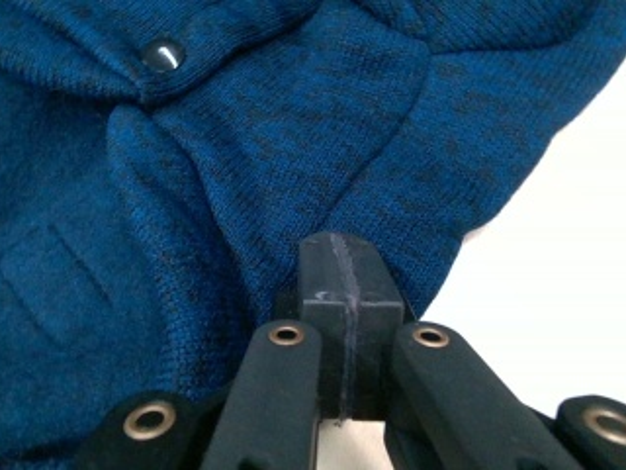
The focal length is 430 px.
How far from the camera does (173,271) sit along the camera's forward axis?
0.294ft

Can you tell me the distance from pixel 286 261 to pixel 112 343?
41mm

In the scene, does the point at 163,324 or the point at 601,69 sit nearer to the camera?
the point at 163,324

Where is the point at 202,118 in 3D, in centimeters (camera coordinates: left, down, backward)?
(3.1, -3.2, -11.7)

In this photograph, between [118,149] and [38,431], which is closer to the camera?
[38,431]

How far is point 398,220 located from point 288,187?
1.07 inches

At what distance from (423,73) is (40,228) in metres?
0.115

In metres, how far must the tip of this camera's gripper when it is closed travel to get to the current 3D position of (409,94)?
0.053

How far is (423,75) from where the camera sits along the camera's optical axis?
127 millimetres

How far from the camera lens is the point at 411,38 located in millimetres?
135

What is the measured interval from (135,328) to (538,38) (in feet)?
0.432

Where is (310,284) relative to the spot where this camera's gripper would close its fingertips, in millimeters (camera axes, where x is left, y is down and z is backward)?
(3, 3, 33)

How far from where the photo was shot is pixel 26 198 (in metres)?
0.111

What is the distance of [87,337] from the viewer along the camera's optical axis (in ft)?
0.293

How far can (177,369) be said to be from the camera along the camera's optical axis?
0.083 m

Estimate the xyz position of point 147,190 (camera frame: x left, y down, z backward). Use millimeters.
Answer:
(39, -10, -97)

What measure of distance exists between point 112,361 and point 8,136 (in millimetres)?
76

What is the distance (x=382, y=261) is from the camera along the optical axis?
8.9 centimetres

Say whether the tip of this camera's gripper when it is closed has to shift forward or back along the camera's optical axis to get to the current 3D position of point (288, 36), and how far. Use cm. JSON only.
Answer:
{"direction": "forward", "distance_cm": 2.8}

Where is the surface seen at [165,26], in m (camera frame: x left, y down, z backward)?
(0.046, -0.064, -0.129)

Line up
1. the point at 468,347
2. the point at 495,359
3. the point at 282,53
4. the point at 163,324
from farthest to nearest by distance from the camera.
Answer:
the point at 282,53
the point at 495,359
the point at 163,324
the point at 468,347

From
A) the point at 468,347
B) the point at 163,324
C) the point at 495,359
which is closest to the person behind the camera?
the point at 468,347

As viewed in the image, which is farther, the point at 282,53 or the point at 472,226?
the point at 282,53

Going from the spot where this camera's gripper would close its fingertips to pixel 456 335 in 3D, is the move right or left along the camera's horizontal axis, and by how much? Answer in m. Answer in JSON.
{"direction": "right", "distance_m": 0.021}

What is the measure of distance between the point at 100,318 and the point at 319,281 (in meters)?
0.050

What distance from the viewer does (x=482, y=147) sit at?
113 millimetres

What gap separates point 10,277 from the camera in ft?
0.318
